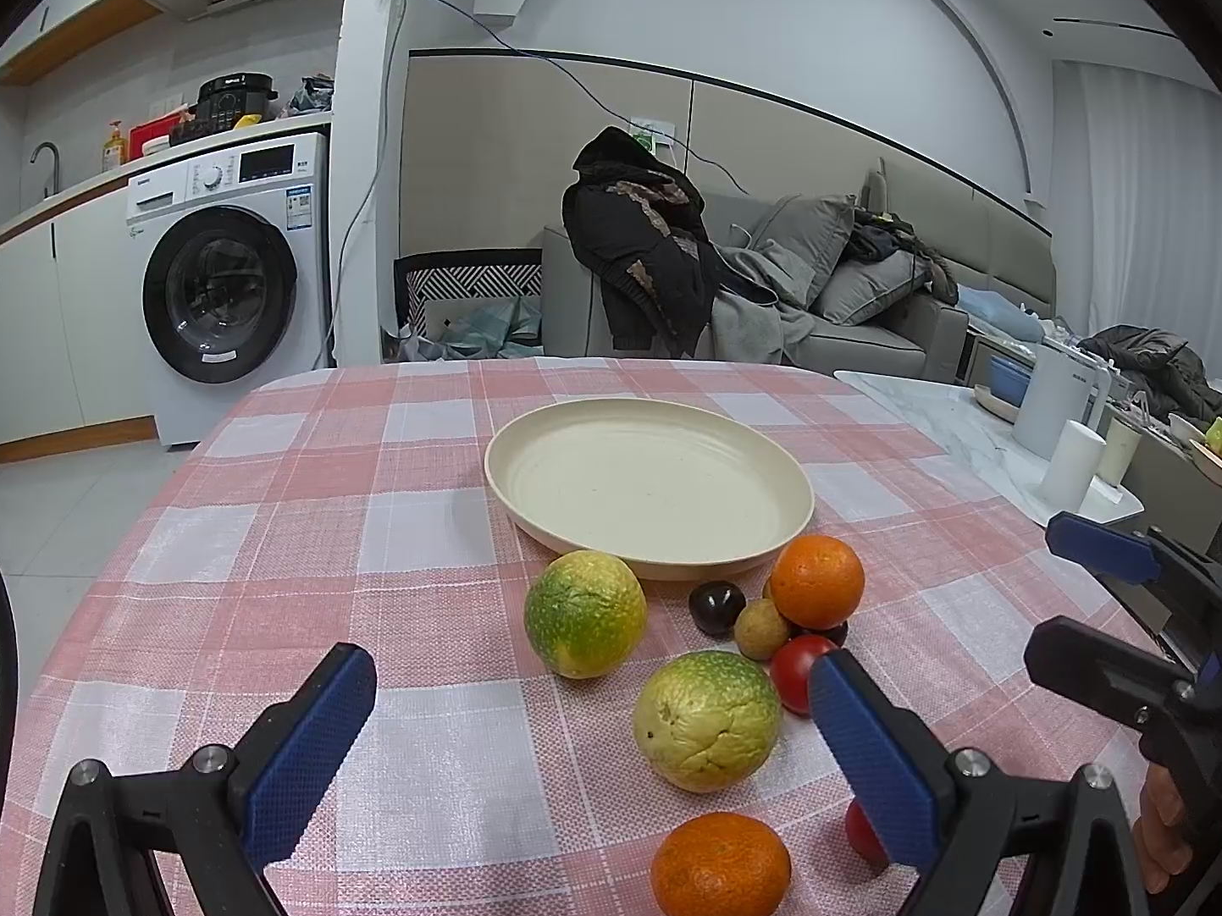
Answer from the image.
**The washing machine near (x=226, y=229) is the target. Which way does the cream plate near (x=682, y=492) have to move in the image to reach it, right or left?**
Left.

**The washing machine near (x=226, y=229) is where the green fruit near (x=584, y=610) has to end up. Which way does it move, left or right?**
Left.

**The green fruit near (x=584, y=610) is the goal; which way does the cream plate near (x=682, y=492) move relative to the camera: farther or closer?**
Closer.

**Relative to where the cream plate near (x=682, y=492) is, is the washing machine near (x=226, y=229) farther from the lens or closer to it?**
Farther.

